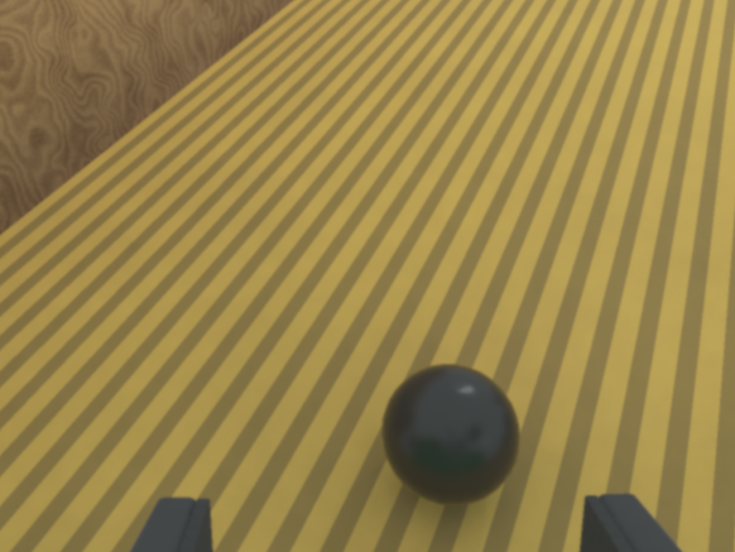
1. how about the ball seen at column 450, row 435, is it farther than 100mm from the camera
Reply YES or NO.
YES
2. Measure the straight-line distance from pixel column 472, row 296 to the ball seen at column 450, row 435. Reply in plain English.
My estimate is 105mm.
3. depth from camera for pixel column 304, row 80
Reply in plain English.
It's 440mm away.
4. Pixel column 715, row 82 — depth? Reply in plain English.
It's 412mm away.
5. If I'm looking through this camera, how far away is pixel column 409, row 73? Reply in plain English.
Somewhere near 439mm.
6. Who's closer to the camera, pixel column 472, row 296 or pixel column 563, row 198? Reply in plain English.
Pixel column 472, row 296, it seems.
